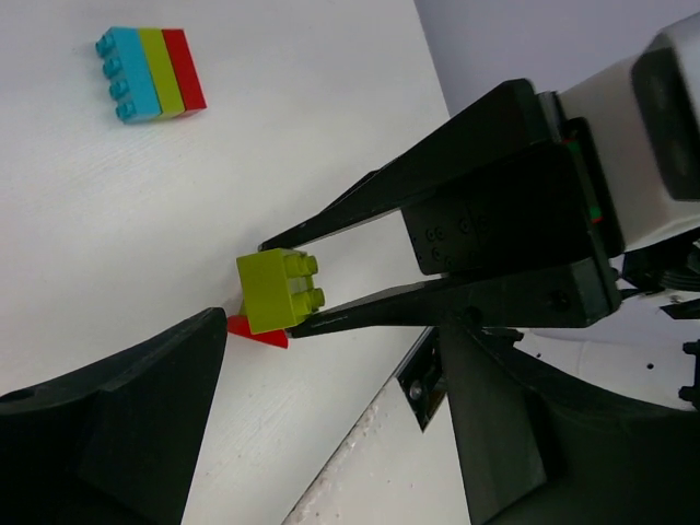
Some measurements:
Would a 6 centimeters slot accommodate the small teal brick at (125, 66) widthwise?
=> Yes
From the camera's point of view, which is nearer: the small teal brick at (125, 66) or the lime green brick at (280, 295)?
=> The nearer one is the lime green brick.
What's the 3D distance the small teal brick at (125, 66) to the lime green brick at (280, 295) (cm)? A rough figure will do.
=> Around 26 centimeters, point to point.
